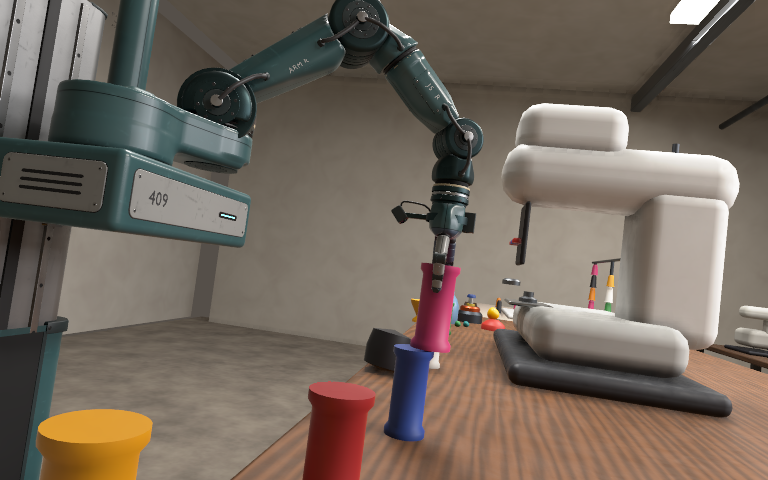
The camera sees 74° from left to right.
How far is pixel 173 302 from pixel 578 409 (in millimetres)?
6332

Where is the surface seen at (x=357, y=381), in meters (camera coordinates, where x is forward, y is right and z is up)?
(1.071, -0.056, -0.298)

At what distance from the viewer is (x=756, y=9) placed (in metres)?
4.047

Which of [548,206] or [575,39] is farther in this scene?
[575,39]

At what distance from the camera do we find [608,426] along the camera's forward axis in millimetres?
964

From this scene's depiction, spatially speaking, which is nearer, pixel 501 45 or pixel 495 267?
pixel 501 45

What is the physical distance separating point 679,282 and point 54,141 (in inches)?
54.00

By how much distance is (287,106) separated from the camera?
22.217ft

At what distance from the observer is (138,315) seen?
19.320 ft

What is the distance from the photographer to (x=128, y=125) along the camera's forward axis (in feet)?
1.774

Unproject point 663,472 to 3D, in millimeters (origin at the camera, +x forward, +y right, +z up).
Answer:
(745, 410, -341)

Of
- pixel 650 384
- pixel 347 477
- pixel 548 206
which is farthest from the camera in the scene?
pixel 548 206

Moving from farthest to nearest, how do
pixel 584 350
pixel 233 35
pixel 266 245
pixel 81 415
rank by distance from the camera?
pixel 266 245, pixel 233 35, pixel 584 350, pixel 81 415

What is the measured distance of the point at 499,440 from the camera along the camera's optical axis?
2.615 feet

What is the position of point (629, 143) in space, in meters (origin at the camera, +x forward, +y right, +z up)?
(6.009, 2.902, 1.141)

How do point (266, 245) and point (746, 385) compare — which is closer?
point (746, 385)

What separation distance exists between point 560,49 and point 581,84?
0.971 meters

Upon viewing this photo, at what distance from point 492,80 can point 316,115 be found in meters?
2.287

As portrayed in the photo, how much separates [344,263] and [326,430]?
606.2 cm

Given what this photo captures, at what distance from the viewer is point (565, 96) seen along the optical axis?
6172 mm

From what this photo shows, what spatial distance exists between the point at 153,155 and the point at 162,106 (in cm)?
5.7

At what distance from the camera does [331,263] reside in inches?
256.61

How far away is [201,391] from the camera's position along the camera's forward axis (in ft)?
11.620
